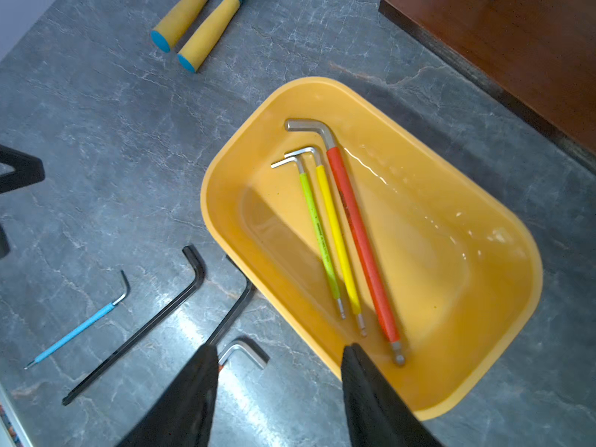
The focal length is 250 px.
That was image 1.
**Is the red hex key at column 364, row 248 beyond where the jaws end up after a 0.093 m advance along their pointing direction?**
Yes.

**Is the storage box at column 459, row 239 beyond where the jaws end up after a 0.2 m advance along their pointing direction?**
No.

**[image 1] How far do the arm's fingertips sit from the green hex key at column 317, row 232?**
0.165 m.

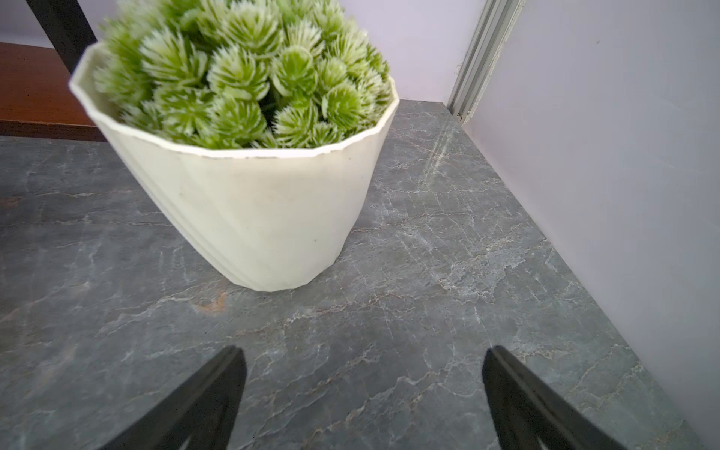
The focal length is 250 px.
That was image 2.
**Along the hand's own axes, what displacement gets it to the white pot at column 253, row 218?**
Left 0.046 m, up 0.041 m and forward 0.032 m.

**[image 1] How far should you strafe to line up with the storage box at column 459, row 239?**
Right 0.165 m.

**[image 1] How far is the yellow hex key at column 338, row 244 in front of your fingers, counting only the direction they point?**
0.146 m.

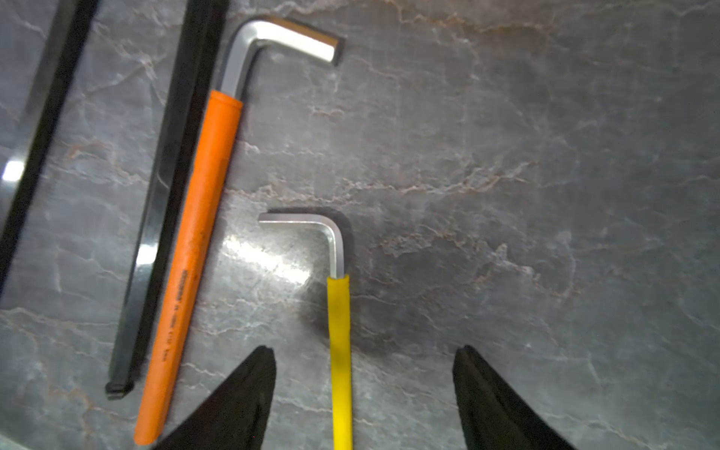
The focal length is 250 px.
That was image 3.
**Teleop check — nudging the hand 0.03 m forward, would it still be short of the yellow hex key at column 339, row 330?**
No.

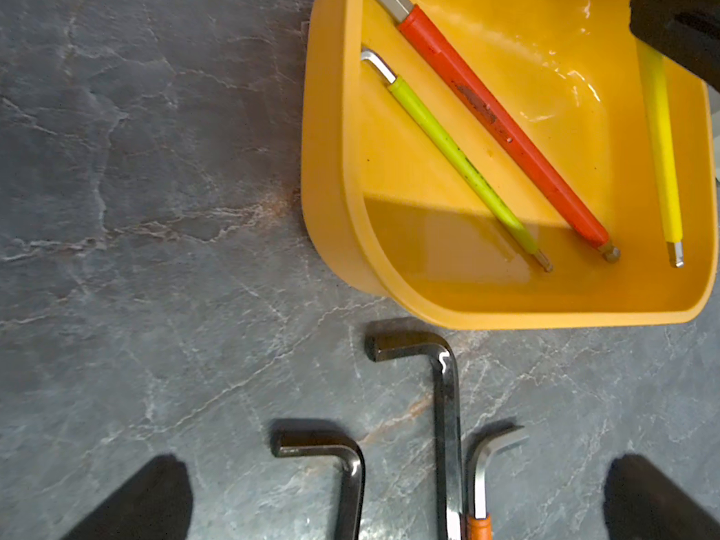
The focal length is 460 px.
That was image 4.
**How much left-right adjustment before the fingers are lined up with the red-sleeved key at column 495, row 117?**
Right 0.057 m.

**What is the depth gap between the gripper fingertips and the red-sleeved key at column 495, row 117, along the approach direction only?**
0.181 m.

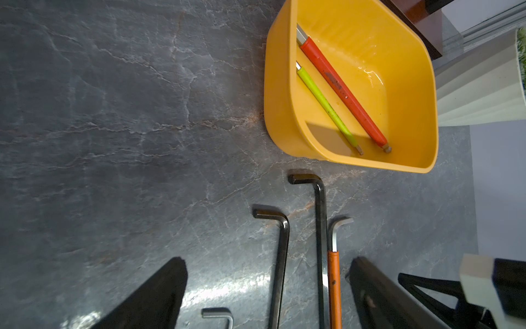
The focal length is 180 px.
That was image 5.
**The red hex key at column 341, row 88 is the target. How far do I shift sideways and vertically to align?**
Right 0.097 m and up 0.061 m.

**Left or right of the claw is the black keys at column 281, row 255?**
Right.

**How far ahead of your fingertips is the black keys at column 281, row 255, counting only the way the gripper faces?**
0.062 m.

